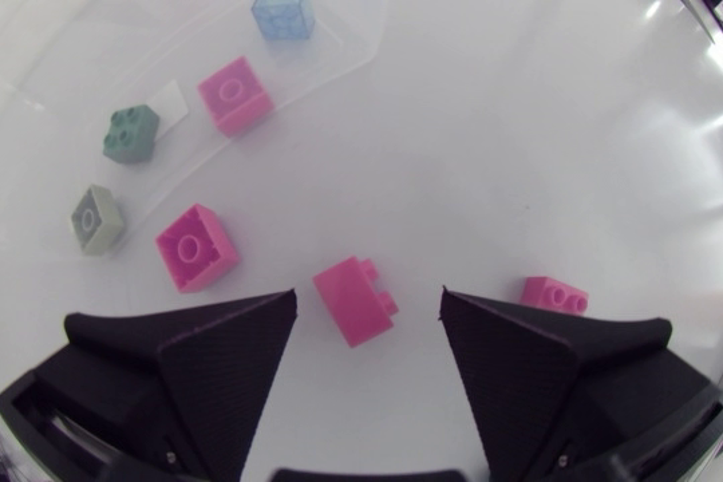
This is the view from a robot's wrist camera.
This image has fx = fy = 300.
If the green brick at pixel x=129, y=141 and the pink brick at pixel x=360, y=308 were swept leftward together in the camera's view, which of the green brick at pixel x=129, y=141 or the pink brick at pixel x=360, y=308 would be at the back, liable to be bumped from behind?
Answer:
The pink brick.
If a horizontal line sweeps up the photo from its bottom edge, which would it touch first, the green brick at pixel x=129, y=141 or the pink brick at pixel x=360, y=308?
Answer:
The pink brick.
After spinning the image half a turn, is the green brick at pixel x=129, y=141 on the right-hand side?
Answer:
Yes.
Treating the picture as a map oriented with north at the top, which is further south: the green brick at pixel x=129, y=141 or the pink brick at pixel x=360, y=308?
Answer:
The pink brick.
